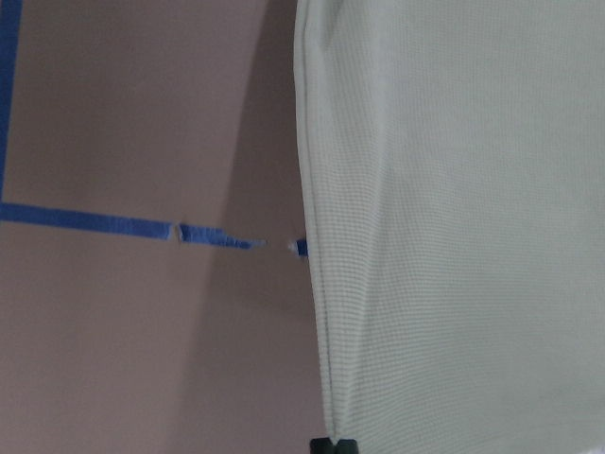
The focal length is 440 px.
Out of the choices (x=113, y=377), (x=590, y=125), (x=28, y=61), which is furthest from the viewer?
(x=590, y=125)

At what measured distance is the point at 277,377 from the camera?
26.7 centimetres

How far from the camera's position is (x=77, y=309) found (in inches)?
9.57

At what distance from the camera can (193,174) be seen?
0.24m

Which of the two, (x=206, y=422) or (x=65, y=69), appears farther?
(x=206, y=422)

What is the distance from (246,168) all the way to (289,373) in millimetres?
125

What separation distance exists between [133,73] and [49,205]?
8.4 cm

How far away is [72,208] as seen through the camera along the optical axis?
237mm

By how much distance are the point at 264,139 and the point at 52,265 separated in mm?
134

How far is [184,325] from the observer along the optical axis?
25.4 cm

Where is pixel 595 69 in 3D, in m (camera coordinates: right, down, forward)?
(0.184, -0.101, 0.275)

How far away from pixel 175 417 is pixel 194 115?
6.87 inches

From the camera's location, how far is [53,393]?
0.24m

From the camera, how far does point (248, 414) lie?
0.27 m

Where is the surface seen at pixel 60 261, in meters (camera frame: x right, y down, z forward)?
(-0.132, 0.017, 0.239)

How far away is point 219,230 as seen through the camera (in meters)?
0.25

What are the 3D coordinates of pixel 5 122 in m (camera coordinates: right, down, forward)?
(-0.155, -0.056, 0.228)

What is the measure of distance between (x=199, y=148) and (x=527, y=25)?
208 millimetres

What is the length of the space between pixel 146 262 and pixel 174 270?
16 mm

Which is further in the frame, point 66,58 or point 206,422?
point 206,422

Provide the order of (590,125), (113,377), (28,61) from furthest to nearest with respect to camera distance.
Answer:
(590,125)
(113,377)
(28,61)

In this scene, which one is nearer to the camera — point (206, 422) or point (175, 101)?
point (175, 101)

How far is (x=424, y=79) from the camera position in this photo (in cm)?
24.5
